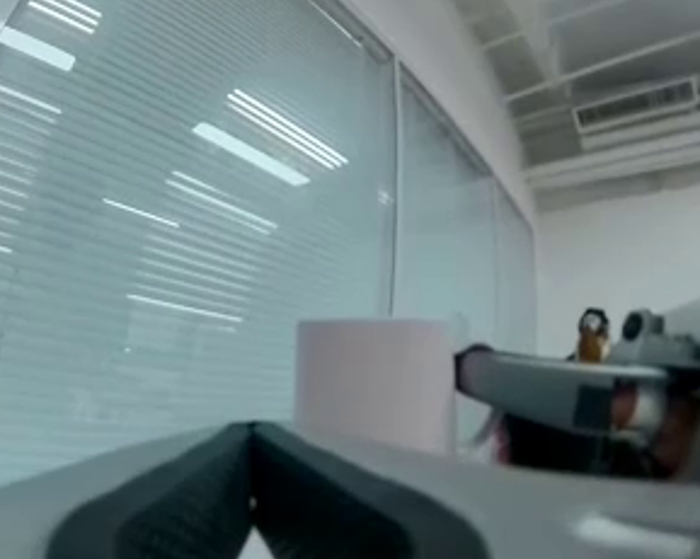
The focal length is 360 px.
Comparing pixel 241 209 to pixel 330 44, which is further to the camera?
pixel 330 44

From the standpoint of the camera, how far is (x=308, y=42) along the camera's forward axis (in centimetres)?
102.4

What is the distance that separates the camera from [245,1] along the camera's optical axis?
0.826 metres

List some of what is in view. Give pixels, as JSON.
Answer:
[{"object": "cup", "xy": [376, 383]}]

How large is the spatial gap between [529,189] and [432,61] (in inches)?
76.70

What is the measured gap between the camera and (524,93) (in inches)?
113.76

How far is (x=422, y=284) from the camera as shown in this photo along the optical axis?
1.434 metres

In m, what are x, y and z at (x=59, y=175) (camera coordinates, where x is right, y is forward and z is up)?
(-0.469, 0.456, 0.172)

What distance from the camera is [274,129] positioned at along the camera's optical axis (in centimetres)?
87.6

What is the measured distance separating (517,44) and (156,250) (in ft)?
10.640

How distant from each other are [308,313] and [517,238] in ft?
7.514

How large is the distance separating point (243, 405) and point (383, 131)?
1.044 meters

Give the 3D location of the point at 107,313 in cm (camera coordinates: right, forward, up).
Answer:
(-40.4, 52.7, -6.6)

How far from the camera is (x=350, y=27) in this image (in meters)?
1.222

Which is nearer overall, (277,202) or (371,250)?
(277,202)

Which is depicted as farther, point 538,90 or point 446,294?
point 538,90

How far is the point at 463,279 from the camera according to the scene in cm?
178.9

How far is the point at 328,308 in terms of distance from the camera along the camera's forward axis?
0.992m
